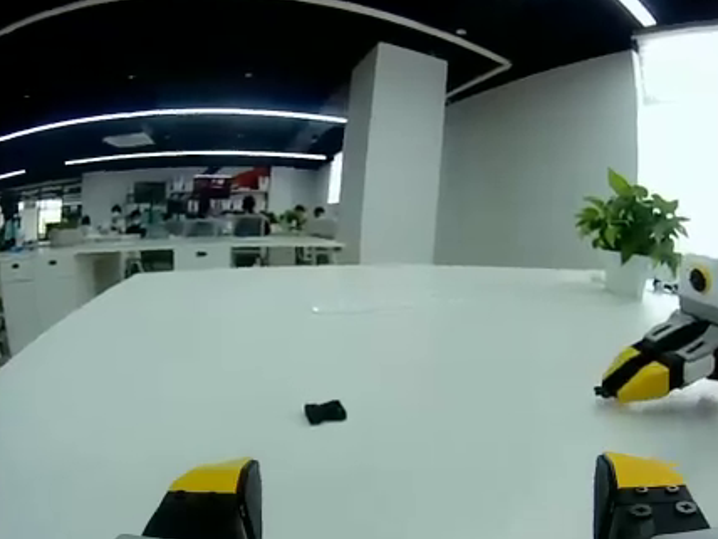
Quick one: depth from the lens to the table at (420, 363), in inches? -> Roughly 14.1 in from the viewpoint.
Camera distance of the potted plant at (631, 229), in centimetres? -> Roughly 80.0 cm.
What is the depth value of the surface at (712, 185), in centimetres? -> The surface at (712, 185) sits about 136.4 cm away.
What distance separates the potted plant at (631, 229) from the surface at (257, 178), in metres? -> It's about 5.435 m.
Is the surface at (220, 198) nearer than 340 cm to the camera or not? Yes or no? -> No.
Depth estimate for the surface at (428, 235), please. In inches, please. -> It's roughly 128.4 in from the lens.
